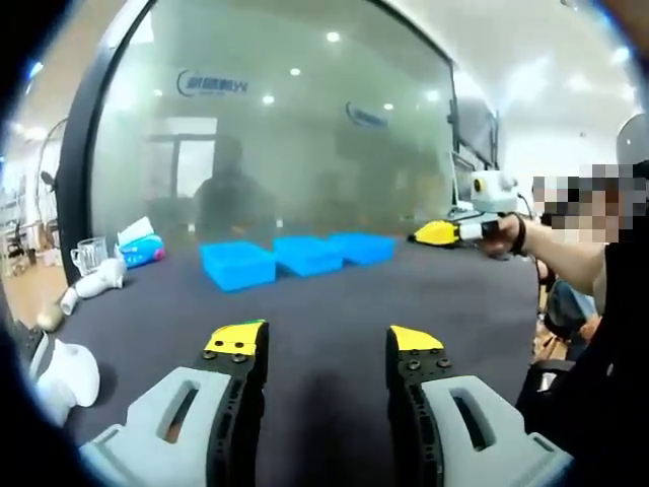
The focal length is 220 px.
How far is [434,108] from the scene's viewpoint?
1.082 m

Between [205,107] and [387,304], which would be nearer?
[387,304]

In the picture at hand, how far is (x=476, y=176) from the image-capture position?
0.289m

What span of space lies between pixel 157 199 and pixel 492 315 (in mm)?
817

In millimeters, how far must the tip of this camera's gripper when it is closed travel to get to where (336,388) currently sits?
98

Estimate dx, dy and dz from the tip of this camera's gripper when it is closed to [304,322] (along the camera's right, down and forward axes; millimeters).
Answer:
(-35, 68, 162)

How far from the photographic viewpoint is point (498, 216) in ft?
0.863

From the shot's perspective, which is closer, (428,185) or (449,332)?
(449,332)

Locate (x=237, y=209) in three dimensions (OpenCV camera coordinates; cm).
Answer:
(-28.3, -8.7, 60.6)

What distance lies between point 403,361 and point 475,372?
17.4cm

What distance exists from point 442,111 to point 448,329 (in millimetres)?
1466

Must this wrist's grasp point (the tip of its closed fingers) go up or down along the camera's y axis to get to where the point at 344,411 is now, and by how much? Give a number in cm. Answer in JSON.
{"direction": "down", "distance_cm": 9.4}

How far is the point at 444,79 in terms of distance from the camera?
1143mm

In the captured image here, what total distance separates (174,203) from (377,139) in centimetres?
82.1

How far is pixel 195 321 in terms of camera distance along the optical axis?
257mm

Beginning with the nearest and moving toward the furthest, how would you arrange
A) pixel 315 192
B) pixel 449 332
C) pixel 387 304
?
pixel 449 332, pixel 387 304, pixel 315 192

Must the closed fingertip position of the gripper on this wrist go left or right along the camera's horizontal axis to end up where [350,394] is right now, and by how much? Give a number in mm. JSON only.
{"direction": "right", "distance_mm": 20}

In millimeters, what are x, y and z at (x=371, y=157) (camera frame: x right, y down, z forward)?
(171, -341, 859)

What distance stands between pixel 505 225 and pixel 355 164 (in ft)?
2.128

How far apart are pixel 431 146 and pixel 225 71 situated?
1127 millimetres

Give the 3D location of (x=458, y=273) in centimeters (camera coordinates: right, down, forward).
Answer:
(32.3, 8.9, 47.3)

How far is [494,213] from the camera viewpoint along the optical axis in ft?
0.876

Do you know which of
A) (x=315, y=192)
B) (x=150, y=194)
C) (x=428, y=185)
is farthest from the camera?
(x=428, y=185)

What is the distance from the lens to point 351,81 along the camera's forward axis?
2.426 feet

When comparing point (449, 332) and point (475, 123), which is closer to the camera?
point (449, 332)

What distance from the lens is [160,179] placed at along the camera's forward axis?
45.3 cm

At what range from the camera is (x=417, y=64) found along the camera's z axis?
0.948 m
